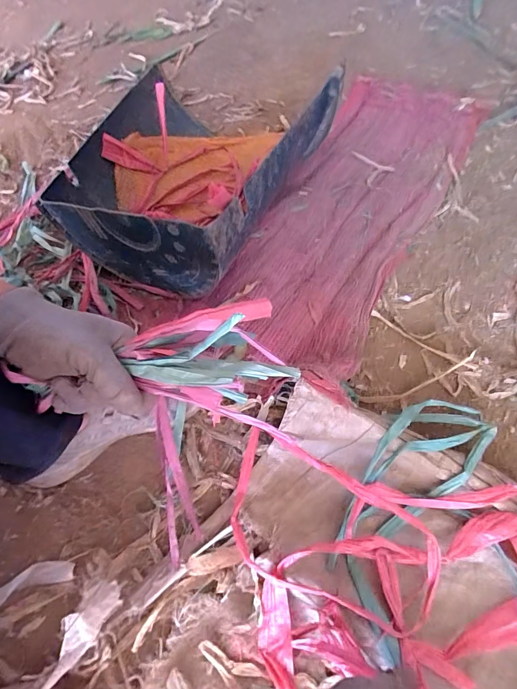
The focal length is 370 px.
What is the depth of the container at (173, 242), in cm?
55.3
